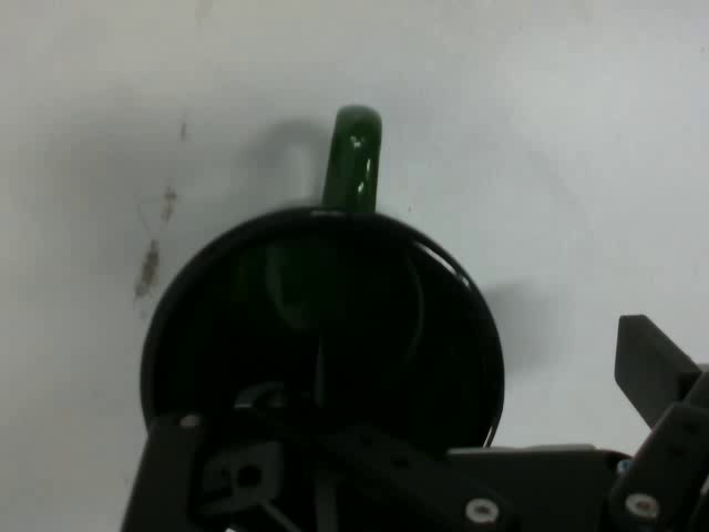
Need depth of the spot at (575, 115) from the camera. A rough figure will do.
24 cm

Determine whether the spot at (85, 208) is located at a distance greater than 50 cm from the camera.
No

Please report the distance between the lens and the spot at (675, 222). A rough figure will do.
25 cm

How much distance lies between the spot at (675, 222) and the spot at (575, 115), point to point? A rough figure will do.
5 cm

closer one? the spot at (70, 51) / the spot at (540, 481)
The spot at (540, 481)

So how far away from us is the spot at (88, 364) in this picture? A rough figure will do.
25 cm

